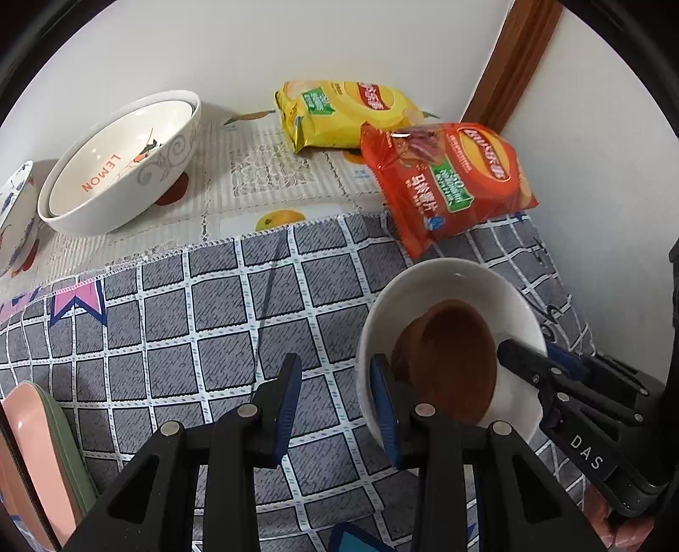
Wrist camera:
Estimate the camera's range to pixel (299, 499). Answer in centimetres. 12
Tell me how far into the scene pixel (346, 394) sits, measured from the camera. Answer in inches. 6
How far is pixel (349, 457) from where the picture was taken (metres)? 0.14
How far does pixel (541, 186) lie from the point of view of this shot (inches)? 12
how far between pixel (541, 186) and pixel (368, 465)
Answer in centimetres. 47
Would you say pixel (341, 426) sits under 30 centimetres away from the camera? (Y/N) Y
